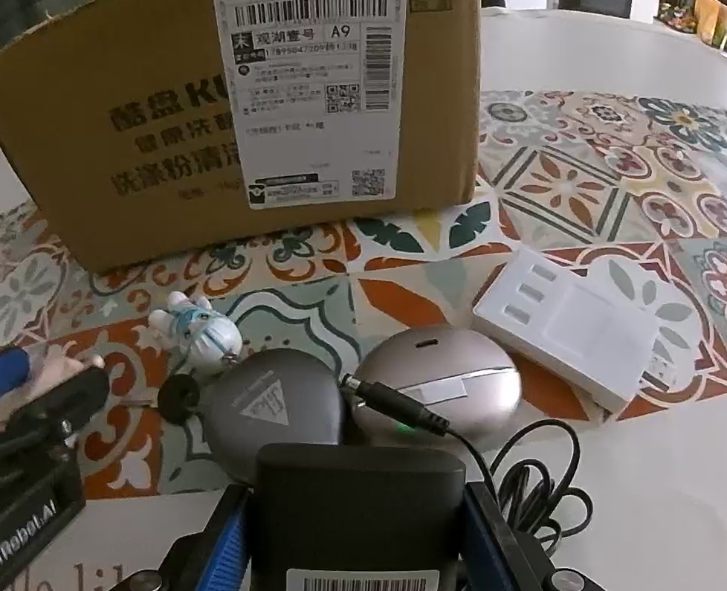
farther from lens, the black power adapter at <356, 534> or the dark grey case at <274, 407>:
the dark grey case
the tall cardboard box at <237, 125> camera range:
0.193m
the small white figurine at <200, 325> compared to the patterned mat at <720, 221>, nearer:
the small white figurine
lens-to-pixel <302, 57> distance:
0.174m
sensor-to-white charger block at <564, 325> distance:
0.178m
the silver case at <445, 370> camera depth:
0.155m
